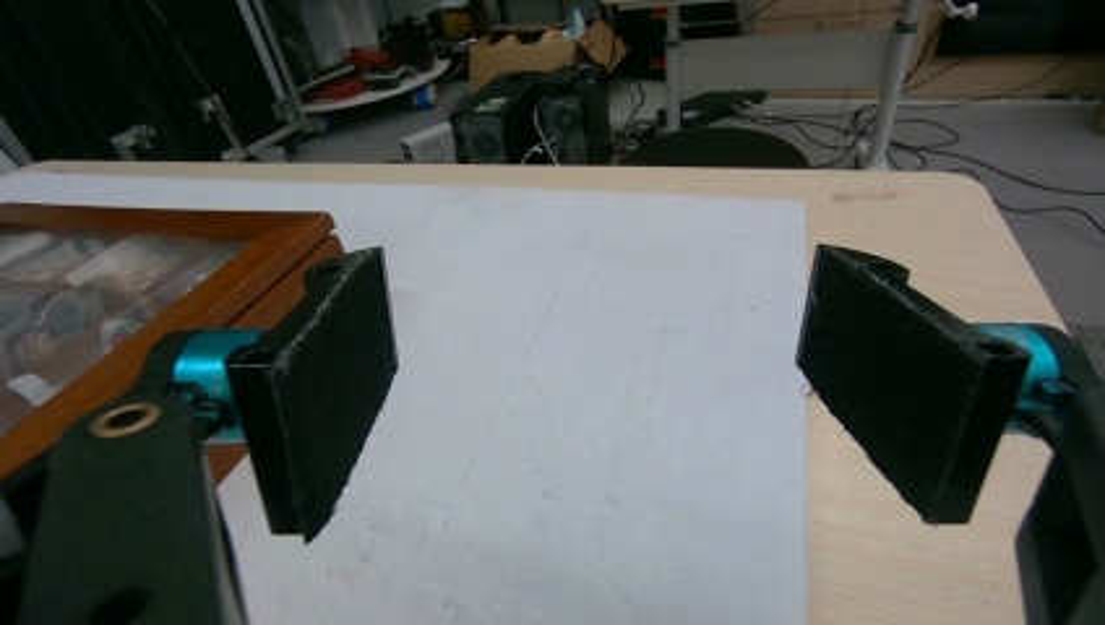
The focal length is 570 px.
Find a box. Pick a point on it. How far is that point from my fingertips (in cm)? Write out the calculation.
Where the fingertips would meet: pixel (597, 344), depth ≈ 11.2 cm
Box: pixel (519, 48), depth ≈ 236.1 cm
Ahead = object depth - fingertip depth = 236.1 - 11.2 = 224.9 cm
Right of the fingertips ≈ -14.4 cm
Down from the fingertips ≈ -110.8 cm
Distance = √(ahead² + right² + down²) = √(224.9² + (-14.4)² + (-110.8)²) = 251.1 cm
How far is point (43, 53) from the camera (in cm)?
126.7
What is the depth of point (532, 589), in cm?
18.1
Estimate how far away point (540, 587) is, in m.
0.18
